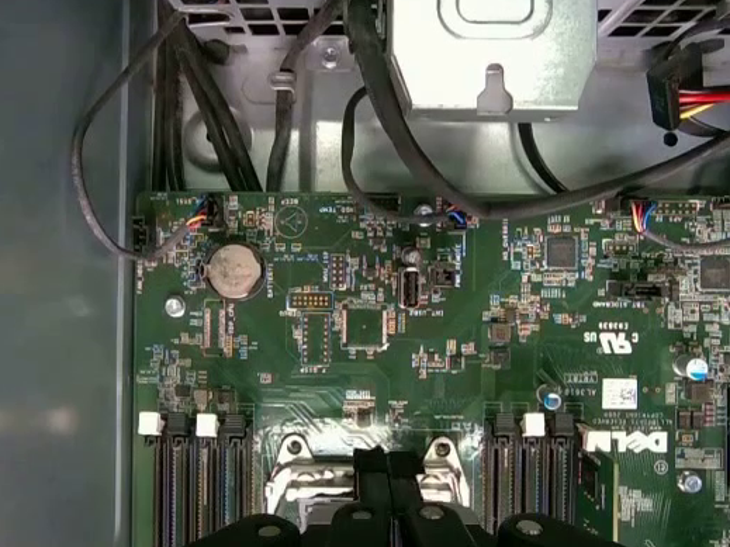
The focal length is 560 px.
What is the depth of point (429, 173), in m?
0.157
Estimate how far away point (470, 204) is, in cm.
18.4
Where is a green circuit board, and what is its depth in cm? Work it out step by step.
Position in the image: (388, 333)
Opposite edges: (135, 324), (728, 396)
Span in pixels = √((728 - 135)² + (396 - 324)²) = 597 px
Actual span ≈ 22.7 cm
Depth = focal length · actual span / span in pixels = 560 · 22.7 / 597 = 21.3 cm
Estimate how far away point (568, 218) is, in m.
0.210
